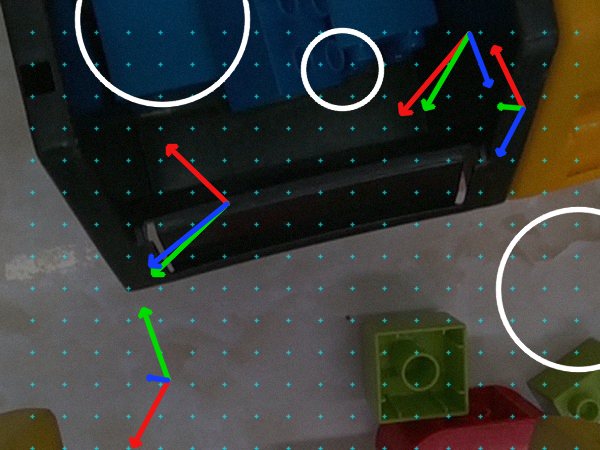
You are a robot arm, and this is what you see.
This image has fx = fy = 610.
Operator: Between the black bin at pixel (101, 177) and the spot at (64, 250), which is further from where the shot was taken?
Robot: The spot at (64, 250)
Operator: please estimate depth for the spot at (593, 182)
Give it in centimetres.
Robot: About 23.1cm
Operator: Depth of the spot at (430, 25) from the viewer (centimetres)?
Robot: About 18.2cm
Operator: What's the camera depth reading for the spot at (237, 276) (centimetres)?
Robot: About 21.8cm
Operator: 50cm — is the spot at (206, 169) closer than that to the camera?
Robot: Yes
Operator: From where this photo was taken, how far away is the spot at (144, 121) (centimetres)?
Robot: About 20.6cm
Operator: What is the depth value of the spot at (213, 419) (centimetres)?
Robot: About 22.2cm
